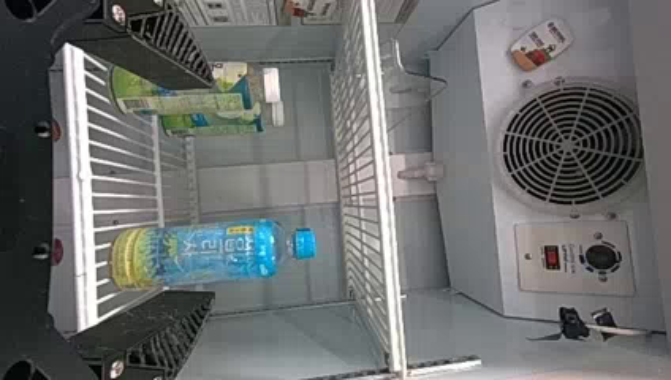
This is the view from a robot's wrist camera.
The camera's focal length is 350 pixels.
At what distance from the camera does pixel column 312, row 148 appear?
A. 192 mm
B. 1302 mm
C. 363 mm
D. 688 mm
D
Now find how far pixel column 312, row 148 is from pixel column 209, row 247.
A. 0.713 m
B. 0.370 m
B
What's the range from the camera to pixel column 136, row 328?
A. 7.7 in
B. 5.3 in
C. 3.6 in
B
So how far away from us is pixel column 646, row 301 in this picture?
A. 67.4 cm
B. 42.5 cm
B
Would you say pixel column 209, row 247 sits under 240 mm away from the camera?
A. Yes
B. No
B
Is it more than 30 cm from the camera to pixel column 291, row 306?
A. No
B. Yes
B
